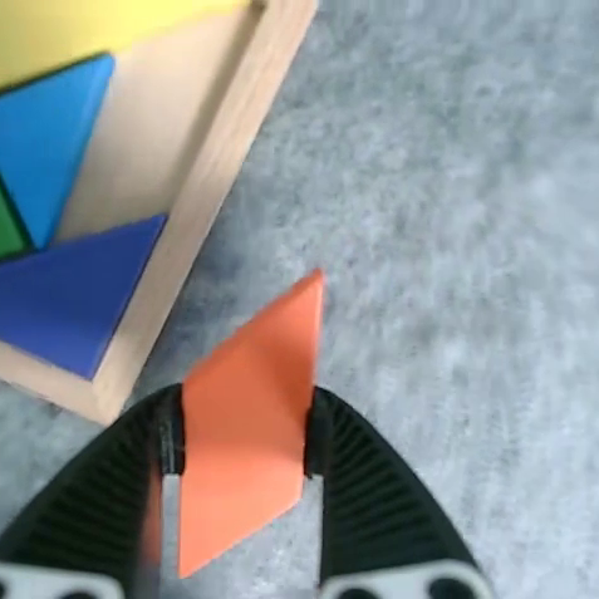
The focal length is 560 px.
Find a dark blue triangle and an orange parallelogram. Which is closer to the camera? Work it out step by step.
Dark blue triangle: pixel (55, 303), depth ~ 14.0 cm
Orange parallelogram: pixel (248, 394), depth ~ 11.5 cm
Depths: 11.5 < 14.0
Closer: orange parallelogram
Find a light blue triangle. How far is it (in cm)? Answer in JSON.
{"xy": [35, 127], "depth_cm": 13.0}
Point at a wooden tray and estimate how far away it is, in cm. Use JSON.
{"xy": [192, 93], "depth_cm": 13.5}
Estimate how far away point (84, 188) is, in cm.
14.1
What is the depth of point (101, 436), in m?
0.103
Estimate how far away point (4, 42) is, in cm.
12.5
